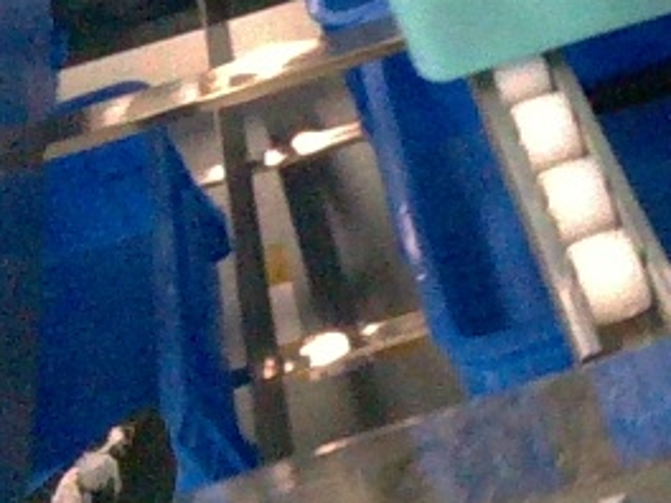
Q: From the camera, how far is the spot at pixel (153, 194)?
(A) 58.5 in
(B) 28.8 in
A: B
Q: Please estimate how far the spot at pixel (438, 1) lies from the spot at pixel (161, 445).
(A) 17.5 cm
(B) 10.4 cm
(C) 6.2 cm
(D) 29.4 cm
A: D
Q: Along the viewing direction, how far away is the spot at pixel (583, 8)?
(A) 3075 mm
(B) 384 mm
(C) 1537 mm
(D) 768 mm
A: B
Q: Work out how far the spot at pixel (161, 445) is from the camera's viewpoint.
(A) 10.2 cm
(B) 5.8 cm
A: A
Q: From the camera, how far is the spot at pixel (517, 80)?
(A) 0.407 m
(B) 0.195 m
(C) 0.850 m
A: A
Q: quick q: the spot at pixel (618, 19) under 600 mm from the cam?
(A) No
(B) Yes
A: B
